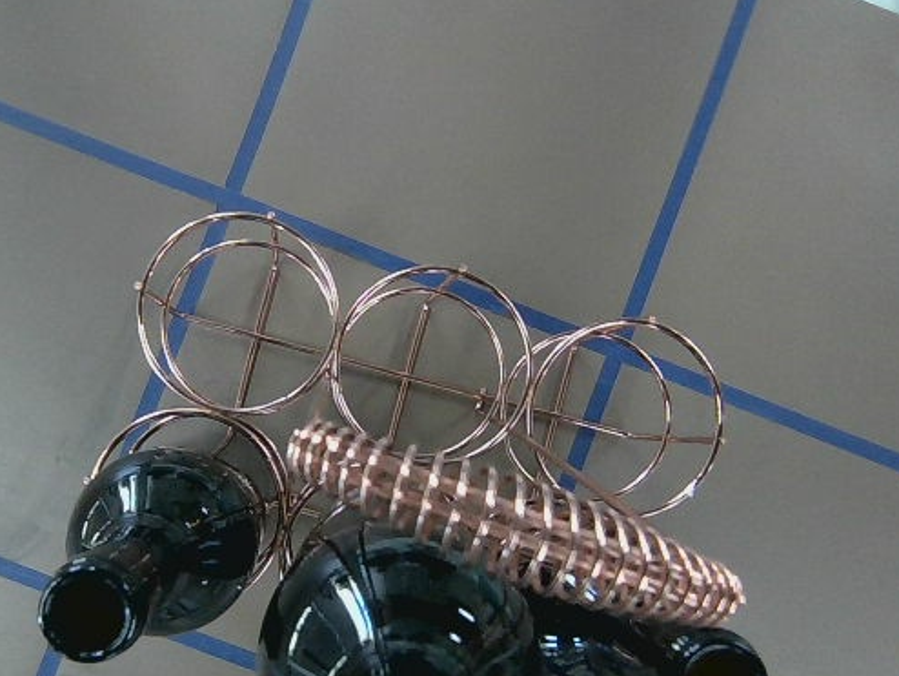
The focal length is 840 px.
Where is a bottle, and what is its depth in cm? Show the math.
Location: (166, 525)
Edges: (68, 530), (236, 594)
Apparent size = sqrt((236 - 68)^2 + (594 - 530)^2) = 180 px
True size ≈ 6.7 cm
Distance from the camera = focal length * true size / apparent size = 840 * 6.7 / 180 = 31.3 cm
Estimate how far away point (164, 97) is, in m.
0.473
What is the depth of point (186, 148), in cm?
47.3
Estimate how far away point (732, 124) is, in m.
0.478
